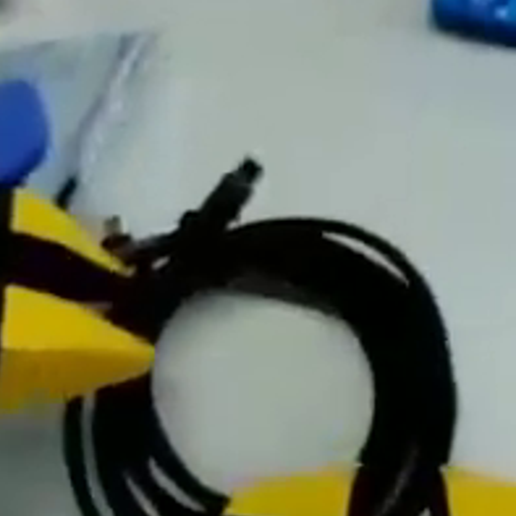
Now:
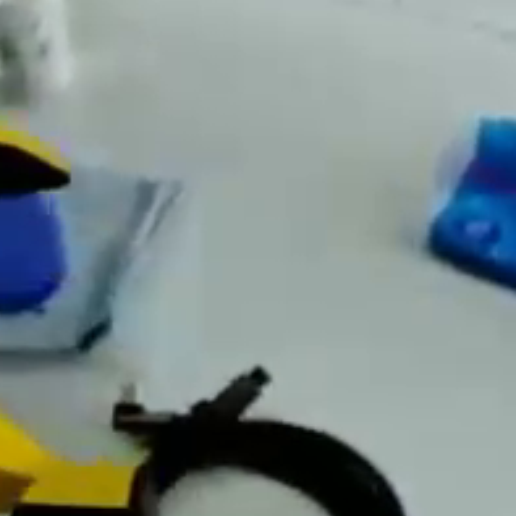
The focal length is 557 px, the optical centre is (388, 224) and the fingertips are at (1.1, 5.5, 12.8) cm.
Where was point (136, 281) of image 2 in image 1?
[117, 121]
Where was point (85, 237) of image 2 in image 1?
[69, 100]
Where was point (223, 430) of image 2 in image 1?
[216, 245]
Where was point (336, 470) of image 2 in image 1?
[346, 264]
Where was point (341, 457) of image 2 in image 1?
[354, 248]
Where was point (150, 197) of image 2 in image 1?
[127, 49]
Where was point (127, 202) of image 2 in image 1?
[107, 59]
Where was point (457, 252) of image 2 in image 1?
[464, 22]
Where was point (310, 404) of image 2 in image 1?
[309, 197]
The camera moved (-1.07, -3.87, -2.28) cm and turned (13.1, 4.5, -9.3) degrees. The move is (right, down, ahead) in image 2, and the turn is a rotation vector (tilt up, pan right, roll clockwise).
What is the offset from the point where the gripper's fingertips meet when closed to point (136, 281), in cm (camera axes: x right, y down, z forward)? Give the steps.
In image 1: (117, 121)
Lens distortion: too large to triangulate
Depth by eye: about 23.6 cm
Right of the camera: about -11.6 cm
Down from the camera: about 2.6 cm
From the fingertips = (right, down, depth) - fingertips = (-11.6, 2.6, 23.6) - (1.1, 5.5, 12.8) = (-12.7, -2.9, 10.8) cm
Between the fingers? no
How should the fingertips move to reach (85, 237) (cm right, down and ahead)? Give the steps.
In image 1: (69, 100)
Lens distortion: too large to triangulate
Depth by eye: about 24.4 cm
Right of the camera: about -14.9 cm
Down from the camera: about 0.6 cm
From the fingertips = (right, down, depth) - fingertips = (-14.9, 0.6, 24.4) - (1.1, 5.5, 12.8) = (-16.0, -4.9, 11.6) cm
Between the fingers? no
